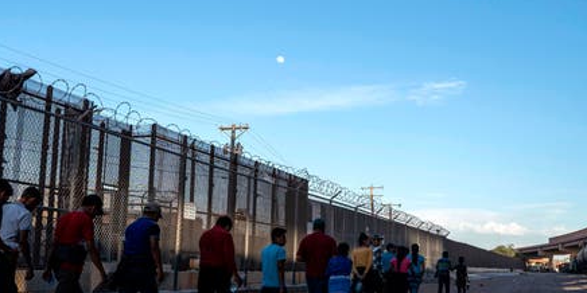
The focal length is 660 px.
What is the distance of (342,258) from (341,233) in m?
13.9

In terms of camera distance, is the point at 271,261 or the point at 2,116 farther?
the point at 2,116

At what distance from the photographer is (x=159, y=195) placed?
13175 millimetres

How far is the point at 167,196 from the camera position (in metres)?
13.3

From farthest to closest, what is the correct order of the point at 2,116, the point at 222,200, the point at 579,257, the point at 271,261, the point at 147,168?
the point at 579,257, the point at 222,200, the point at 147,168, the point at 2,116, the point at 271,261

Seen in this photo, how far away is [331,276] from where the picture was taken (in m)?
9.75

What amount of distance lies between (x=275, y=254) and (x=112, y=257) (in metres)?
4.31

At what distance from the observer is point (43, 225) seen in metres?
11.5

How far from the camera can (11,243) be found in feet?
21.7

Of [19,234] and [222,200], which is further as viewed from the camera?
[222,200]

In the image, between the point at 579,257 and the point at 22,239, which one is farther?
the point at 579,257

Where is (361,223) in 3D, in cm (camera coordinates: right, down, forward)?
(266, 304, 2589)

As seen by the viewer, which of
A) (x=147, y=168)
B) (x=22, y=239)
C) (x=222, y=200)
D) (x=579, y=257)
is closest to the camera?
(x=22, y=239)

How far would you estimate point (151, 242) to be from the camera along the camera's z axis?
7389 millimetres

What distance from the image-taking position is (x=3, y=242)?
254 inches

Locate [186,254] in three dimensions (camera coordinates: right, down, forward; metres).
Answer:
(-2.26, 2.29, 13.81)

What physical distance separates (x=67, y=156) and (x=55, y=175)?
613mm

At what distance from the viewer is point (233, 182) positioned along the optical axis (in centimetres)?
1642

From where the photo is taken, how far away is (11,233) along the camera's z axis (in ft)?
21.8

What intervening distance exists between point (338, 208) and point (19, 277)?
14.2 metres

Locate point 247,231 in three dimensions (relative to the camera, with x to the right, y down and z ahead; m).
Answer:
(-1.18, 2.17, 16.62)

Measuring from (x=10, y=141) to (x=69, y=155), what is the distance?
39.5 inches

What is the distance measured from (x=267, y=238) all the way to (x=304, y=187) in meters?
3.06
